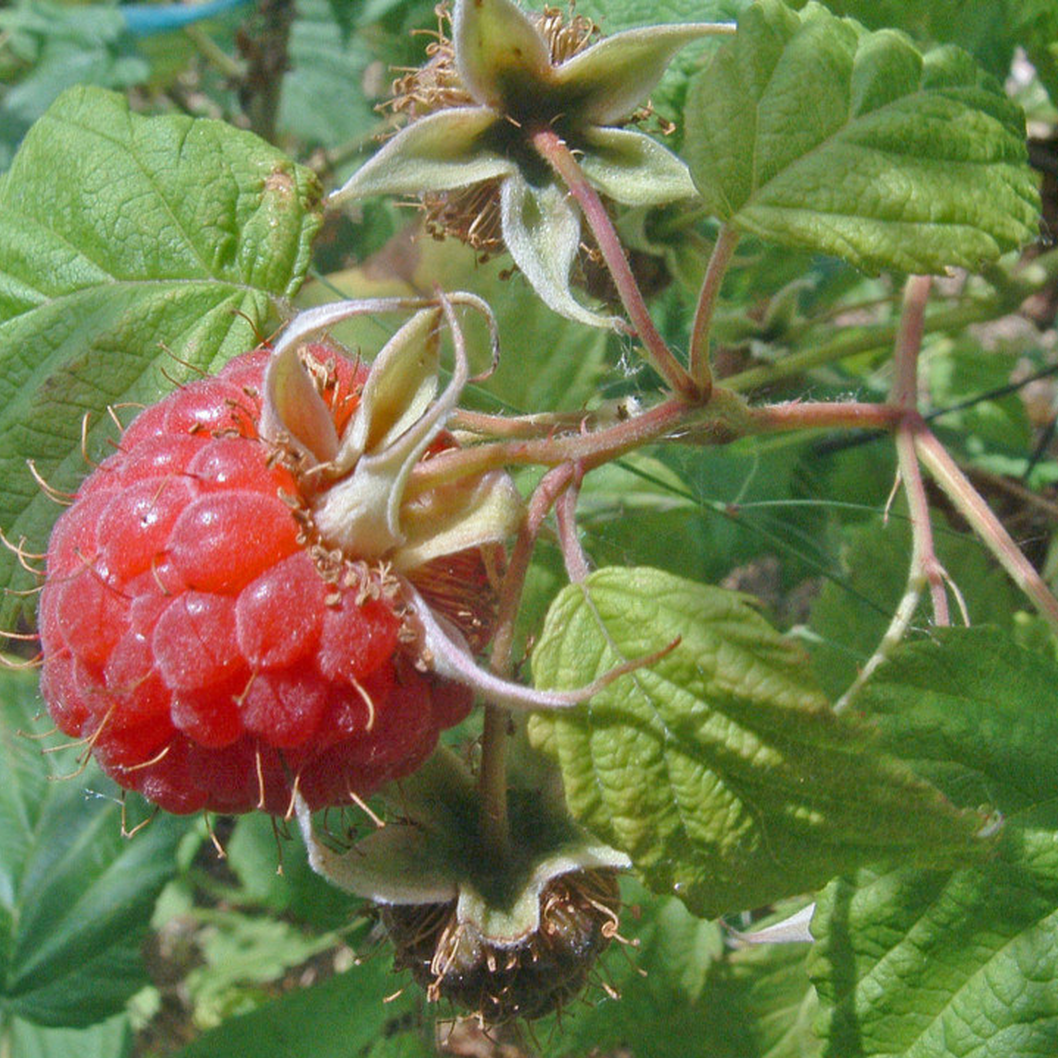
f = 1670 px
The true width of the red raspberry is 1.9 centimeters.
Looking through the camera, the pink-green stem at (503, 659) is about 7.0 centimeters away.
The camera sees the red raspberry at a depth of 6.7 centimeters.
